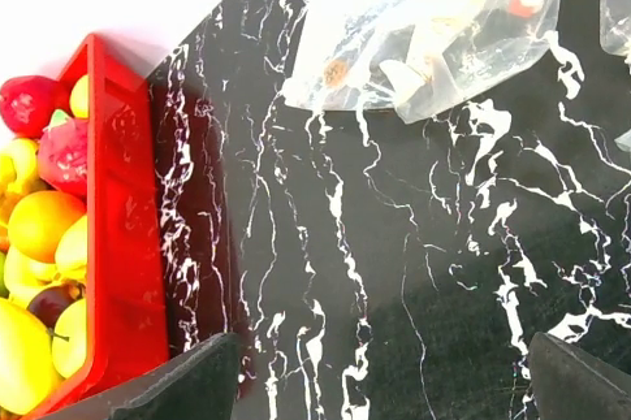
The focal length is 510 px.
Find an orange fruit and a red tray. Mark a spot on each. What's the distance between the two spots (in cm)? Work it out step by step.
Orange fruit: pixel (43, 215), depth: about 49.2 cm
Red tray: pixel (125, 278), depth: about 45.3 cm
Difference across the image: about 11.9 cm
Depth difference = 49.2 - 45.3 = 3.9 cm
Straight-line distance = sqrt(difference across the image^2 + depth difference^2) = sqrt(11.9^2 + 3.9^2) = 12.5 cm
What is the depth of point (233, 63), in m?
0.525
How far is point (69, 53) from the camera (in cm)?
61.6
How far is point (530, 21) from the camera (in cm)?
30.9
